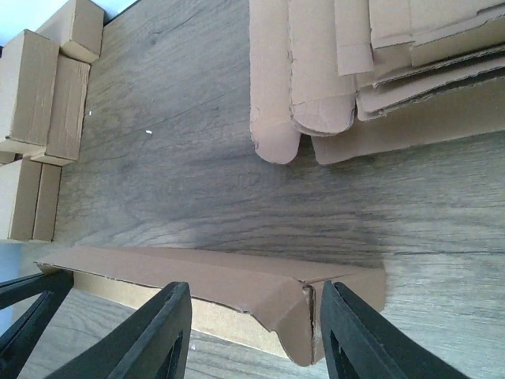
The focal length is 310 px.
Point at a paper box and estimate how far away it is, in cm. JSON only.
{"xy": [28, 59], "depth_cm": 48.2}
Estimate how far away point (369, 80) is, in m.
0.252
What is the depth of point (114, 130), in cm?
48.2
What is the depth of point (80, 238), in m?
0.489
